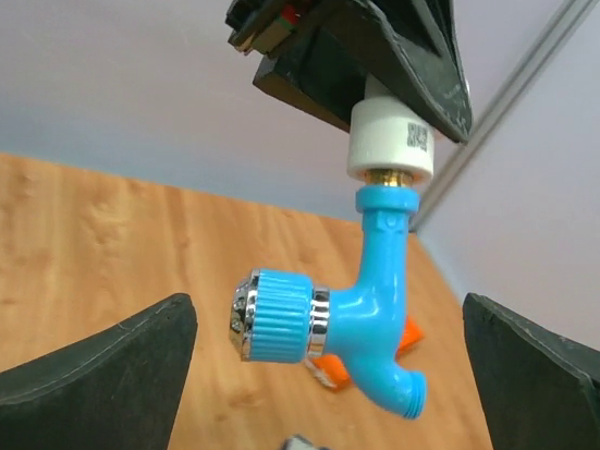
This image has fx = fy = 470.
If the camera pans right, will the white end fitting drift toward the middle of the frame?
yes
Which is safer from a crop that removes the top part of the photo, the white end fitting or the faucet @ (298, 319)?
the faucet
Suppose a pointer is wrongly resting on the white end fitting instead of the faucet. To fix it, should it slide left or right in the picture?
left
